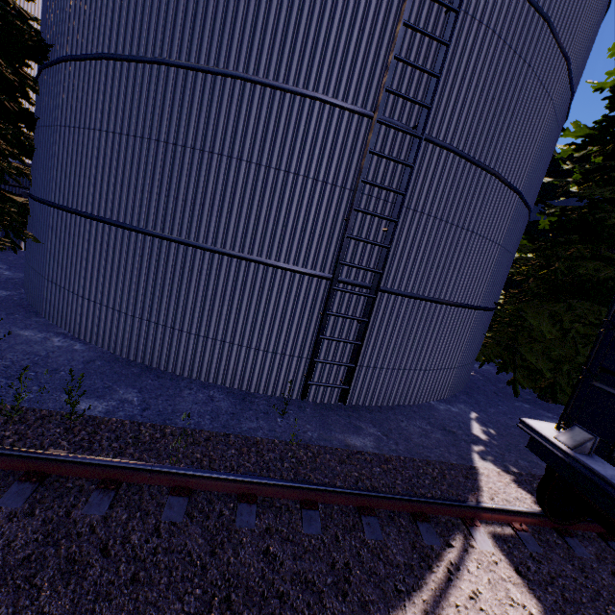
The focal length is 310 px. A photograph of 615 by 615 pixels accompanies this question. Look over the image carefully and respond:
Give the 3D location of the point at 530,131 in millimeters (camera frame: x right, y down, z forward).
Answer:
(5347, -4220, 7359)

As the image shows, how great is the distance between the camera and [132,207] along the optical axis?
625 cm

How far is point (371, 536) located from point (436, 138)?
22.4 feet

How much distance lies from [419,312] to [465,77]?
480cm

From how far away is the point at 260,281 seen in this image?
20.3ft

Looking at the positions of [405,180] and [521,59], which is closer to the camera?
[405,180]

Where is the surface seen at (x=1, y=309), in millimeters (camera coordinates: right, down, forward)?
(-7546, 59, 7582)

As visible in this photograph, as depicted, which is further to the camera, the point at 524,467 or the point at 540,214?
the point at 540,214

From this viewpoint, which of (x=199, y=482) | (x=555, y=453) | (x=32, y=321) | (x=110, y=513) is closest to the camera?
(x=110, y=513)

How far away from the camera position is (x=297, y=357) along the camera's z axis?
662 centimetres

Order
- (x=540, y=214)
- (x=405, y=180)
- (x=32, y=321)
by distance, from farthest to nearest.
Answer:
(x=540, y=214) > (x=32, y=321) > (x=405, y=180)

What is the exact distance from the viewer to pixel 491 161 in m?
6.88

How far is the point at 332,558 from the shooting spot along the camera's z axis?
331cm

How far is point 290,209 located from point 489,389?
381 inches

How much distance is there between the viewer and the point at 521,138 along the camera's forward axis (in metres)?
7.22

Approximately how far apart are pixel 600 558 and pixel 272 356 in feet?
19.1

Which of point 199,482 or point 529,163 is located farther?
point 529,163

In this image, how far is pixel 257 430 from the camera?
5418 millimetres

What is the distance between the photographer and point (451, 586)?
3.33m

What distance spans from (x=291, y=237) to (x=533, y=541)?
5992 millimetres

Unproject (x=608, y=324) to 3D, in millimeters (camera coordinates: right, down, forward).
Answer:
(4026, 225, 4109)

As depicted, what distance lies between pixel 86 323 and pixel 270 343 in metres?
4.33

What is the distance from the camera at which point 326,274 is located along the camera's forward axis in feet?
20.6
